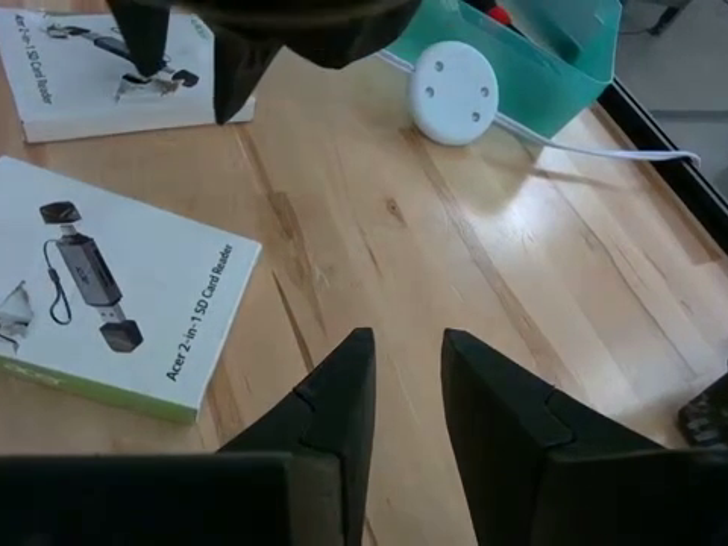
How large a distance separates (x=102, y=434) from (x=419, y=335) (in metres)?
0.14

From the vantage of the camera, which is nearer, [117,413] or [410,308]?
[117,413]

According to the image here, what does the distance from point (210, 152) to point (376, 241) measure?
0.339 ft

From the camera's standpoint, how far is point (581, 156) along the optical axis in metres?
0.40

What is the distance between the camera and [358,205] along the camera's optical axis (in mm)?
285

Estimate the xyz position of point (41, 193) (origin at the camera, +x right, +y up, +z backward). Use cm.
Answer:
(-13.5, 3.3, -20.8)

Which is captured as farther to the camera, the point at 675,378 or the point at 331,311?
the point at 675,378

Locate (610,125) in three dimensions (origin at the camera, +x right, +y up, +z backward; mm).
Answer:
(224, 134, -443)

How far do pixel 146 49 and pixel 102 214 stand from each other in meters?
0.09

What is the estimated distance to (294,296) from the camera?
23.7cm

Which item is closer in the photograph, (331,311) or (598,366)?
(331,311)

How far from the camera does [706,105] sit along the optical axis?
9.166 feet

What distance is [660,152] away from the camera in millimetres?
392

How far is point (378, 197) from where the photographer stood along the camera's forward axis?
29.4 centimetres

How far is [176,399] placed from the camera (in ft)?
0.59

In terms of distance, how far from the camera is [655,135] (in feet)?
1.38

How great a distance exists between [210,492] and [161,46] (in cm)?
27.4

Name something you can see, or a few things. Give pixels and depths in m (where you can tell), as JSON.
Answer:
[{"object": "green bin", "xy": [540, 47]}, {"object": "white disc", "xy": [452, 94], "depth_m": 0.332}]
